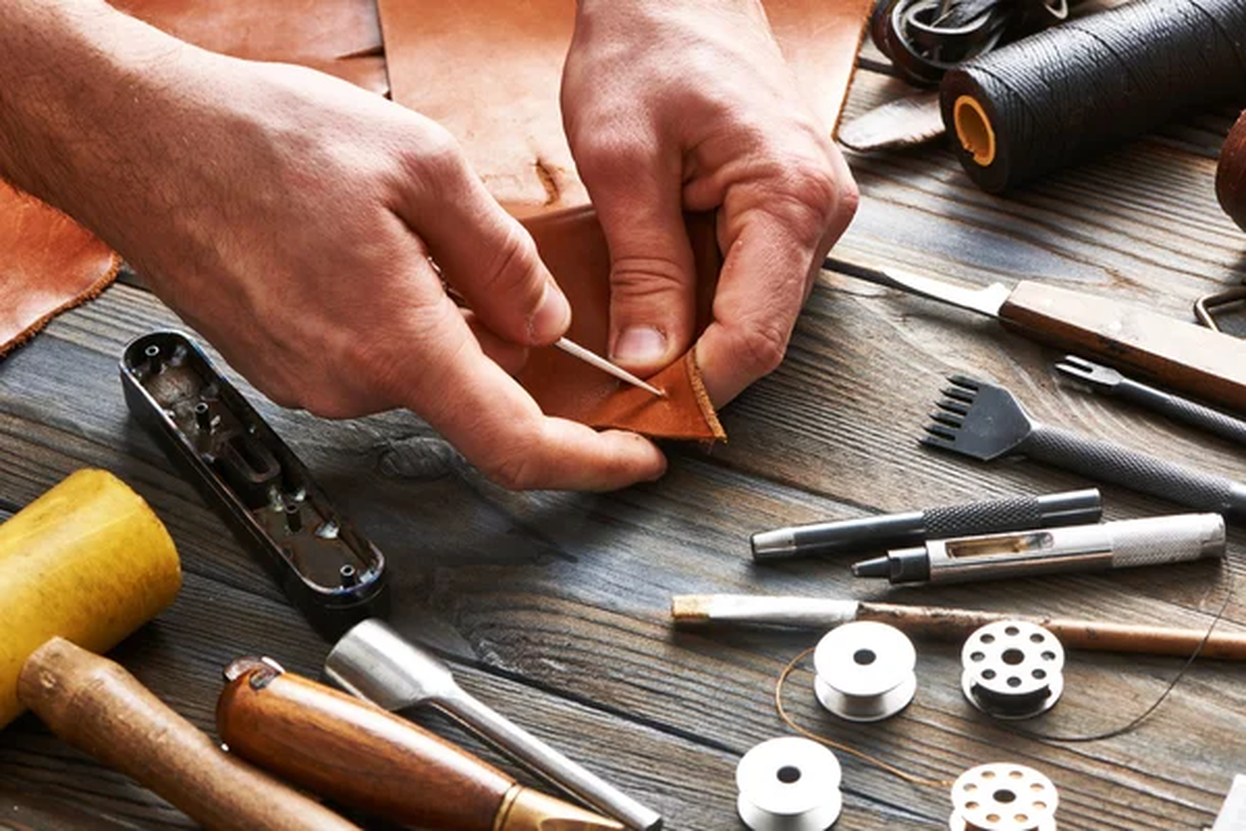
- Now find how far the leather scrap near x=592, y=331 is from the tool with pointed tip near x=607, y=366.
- roughly 2.7 cm
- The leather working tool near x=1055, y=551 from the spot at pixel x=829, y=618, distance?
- roughly 6.1 cm
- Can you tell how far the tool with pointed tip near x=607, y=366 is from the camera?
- roughly 67.1 cm
